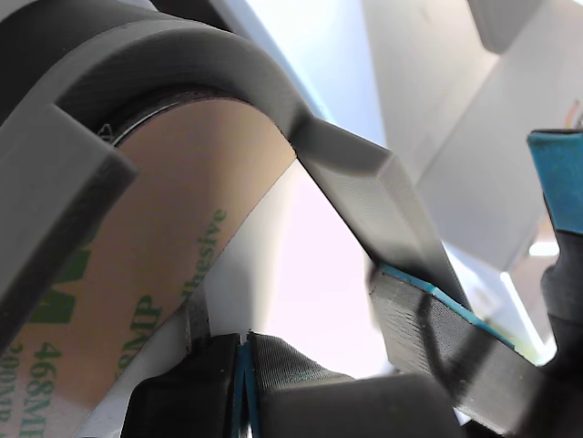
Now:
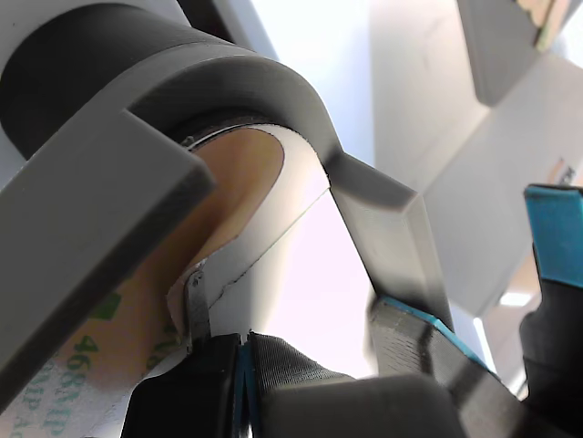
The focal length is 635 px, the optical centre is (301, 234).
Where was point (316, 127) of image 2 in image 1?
[275, 94]
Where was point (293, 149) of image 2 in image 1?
[245, 120]
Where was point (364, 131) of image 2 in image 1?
[367, 91]
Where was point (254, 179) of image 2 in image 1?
[205, 158]
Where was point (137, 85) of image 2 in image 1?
[65, 76]
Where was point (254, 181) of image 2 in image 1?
[205, 159]
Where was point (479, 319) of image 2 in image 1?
[507, 274]
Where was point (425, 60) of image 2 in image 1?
[423, 12]
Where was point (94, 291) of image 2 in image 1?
[20, 301]
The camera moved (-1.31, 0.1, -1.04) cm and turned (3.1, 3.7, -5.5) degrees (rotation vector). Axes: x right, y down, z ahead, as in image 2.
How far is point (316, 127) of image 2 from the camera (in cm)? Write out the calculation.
Same point in image 1: (275, 94)
Lens distortion: small
With the camera's turn undone = (275, 94) rotated by (-3.1, -3.7, 5.5) degrees = (246, 125)
Parallax in x = 246 − 316 = -70 px
Pixels from centre = 246 − 301 = -55 px
Depth = (focal length × move right − pixels from centre × move ahead) ÷ parallax = (635 × (-1.31) − (-55) × (-1.04)) ÷ (-70) = (-831.85 − 57.2) ÷ (-70) = -889.05 ÷ (-70) = 12.7 cm
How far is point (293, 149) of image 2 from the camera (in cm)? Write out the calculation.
Same point in image 1: (245, 120)
Lens distortion: small
With the camera's turn undone = (245, 120) rotated by (-3.1, -3.7, 5.5) degrees = (214, 148)
Parallax in x = 214 − 293 = -79 px
Pixels from centre = 214 − 301 = -87 px
Depth = (focal length × move right − pixels from centre × move ahead) ÷ parallax = (635 × (-1.31) − (-87) × (-1.04)) ÷ (-79) = (-831.85 − 90.48) ÷ (-79) = -922.33 ÷ (-79) = 11.7 cm
